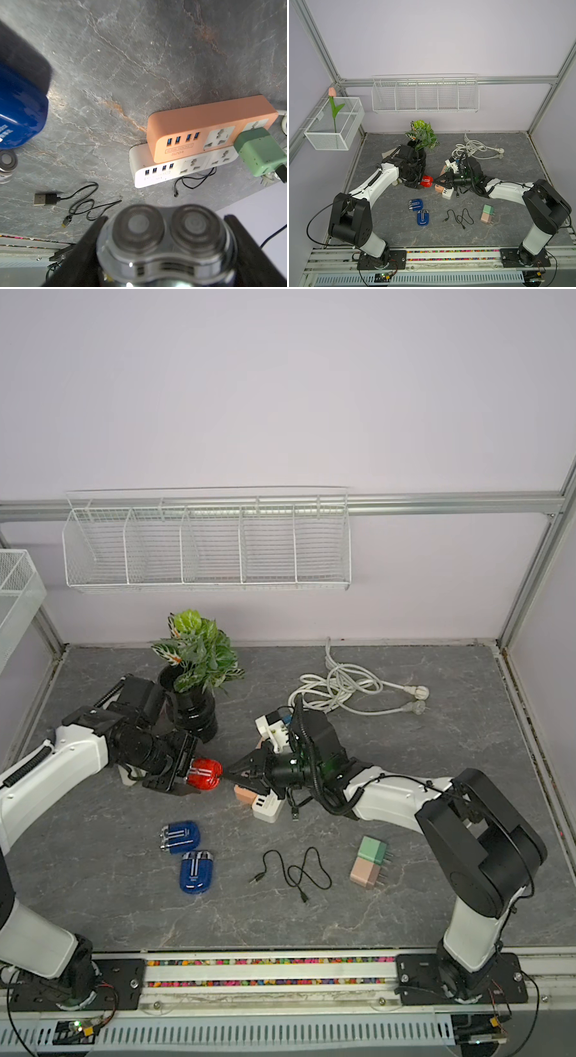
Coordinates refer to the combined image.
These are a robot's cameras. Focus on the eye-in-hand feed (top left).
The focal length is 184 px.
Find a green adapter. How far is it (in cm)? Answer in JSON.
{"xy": [259, 152], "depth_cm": 20.8}
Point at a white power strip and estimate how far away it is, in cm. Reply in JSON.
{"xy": [151, 175], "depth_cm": 22.7}
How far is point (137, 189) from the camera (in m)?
0.32
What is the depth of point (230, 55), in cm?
17.5
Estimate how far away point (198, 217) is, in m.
0.07
